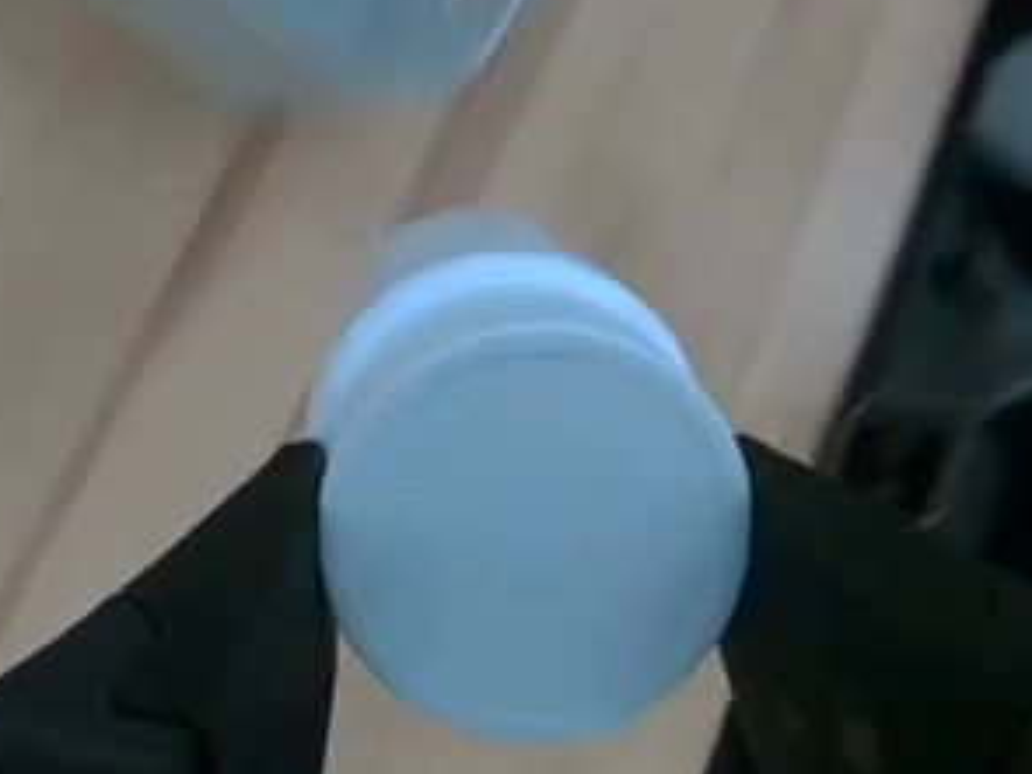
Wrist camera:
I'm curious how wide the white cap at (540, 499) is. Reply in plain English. The span of the white cap at (540, 499) from edge to edge is 1.4 in.
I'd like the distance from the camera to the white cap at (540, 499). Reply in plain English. Looking through the camera, the white cap at (540, 499) is about 3.6 in away.
